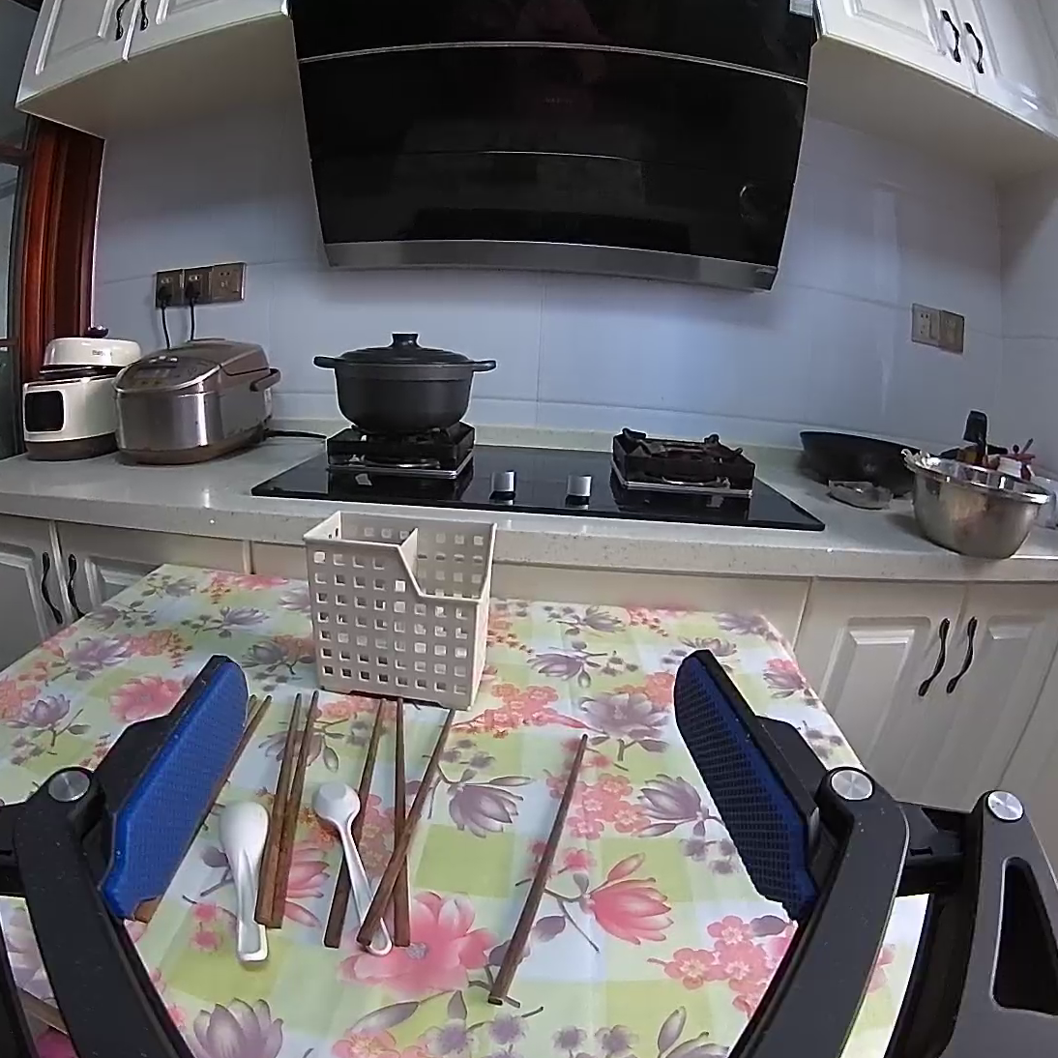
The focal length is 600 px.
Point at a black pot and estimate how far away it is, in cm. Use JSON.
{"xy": [401, 387], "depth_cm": 88.4}
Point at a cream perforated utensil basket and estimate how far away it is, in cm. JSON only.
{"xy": [396, 588], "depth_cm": 46.7}
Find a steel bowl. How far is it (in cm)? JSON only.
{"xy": [971, 496], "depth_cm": 58.4}
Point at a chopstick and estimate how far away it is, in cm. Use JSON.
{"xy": [542, 875], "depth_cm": 31.0}
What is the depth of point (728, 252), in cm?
98.2
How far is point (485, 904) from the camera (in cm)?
29.1
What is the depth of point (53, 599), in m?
0.840
